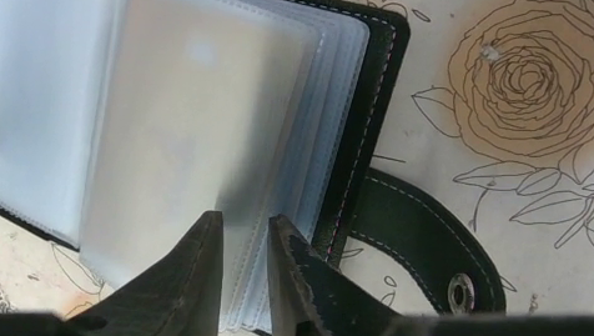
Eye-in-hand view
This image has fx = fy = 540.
Operator: Does the spot at pixel [99, 114] sit beyond the 9.1 centimetres mark from the camera? (yes/no)
Robot: yes
Operator: How far does the spot at pixel [73, 84] lie from the point of view of this shot?
Robot: I'd say 16.7 centimetres.
Operator: How far away from the viewer does the spot at pixel [512, 109] sit?
Robot: The camera is 14.1 centimetres from the spot at pixel [512, 109].
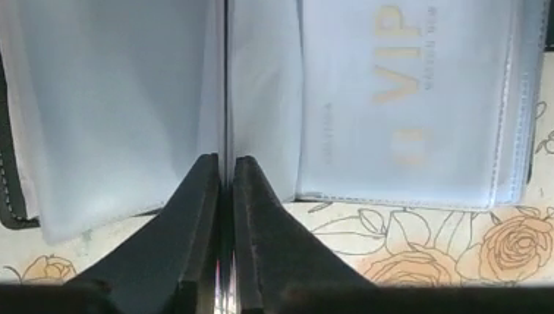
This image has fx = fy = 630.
Operator: Does the spot at pixel [292, 150] sit beyond the 31 centimetres mark from the camera? (yes/no)
Robot: no
Operator: How far does the spot at pixel [94, 132] lie from the point of view of this shot?
Robot: I'd say 16.4 centimetres.
Operator: How far away from the viewer does the spot at pixel [2, 157] sit?
Robot: The camera is 17.4 centimetres from the spot at pixel [2, 157].
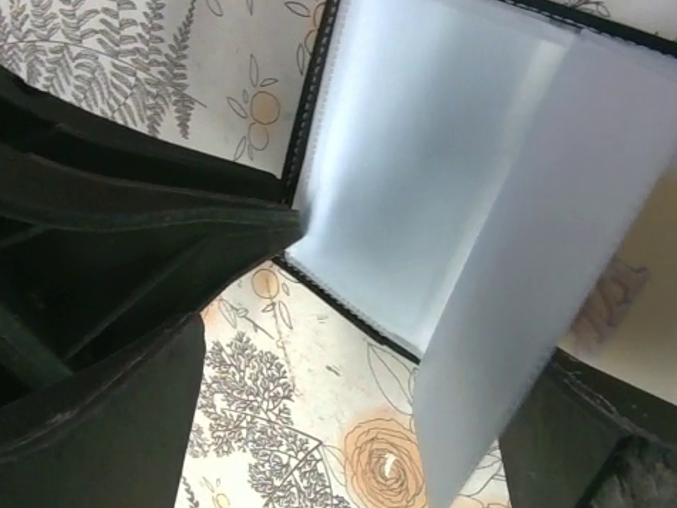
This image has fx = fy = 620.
Operator: Does the spot at pixel [229, 135] sit beyond the 30 centimetres mark from the camera? (yes/no)
Robot: no
Operator: How far does the spot at pixel [489, 151] lie from the point of view of this shot?
Robot: I'd say 16.3 centimetres.
Operator: How far away from the viewer does the spot at pixel [266, 63] sit?
Robot: The camera is 20.2 centimetres from the spot at pixel [266, 63].
